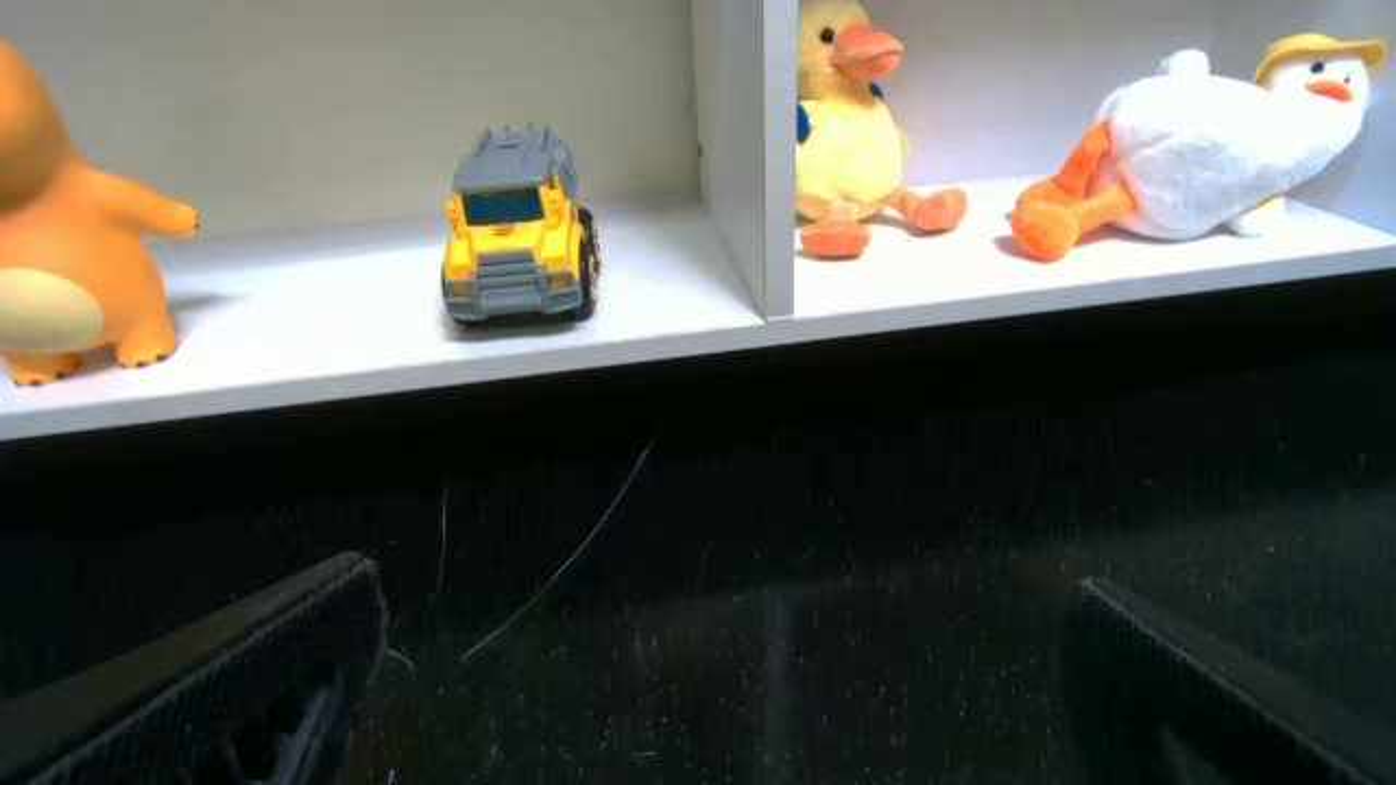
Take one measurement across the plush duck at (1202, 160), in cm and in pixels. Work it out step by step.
Physical span ≈ 8.9 cm
Edge pixels: (1187, 50), (1212, 230)
Apparent span = √((1212 − 1187)² + (230 − 50)²) = 182 px
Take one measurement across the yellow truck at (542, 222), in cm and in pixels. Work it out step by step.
Physical span ≈ 6.6 cm
Edge pixels: (449, 228), (593, 220)
Apparent span = √((593 − 449)² + (228 − 220)²) = 144 px
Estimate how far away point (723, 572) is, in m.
0.307
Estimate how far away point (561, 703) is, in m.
0.259
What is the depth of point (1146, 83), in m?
0.331
